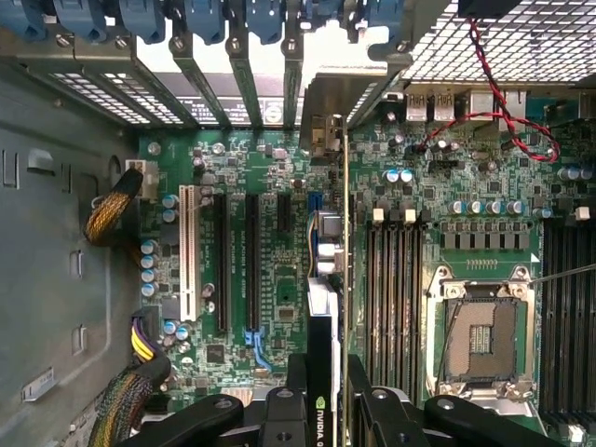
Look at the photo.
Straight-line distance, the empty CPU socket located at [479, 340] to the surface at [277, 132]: 0.20 metres.
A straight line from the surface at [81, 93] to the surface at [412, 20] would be 0.15 metres long.
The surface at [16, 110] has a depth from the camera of 0.14 metres.
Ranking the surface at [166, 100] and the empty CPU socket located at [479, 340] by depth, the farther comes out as the empty CPU socket located at [479, 340].
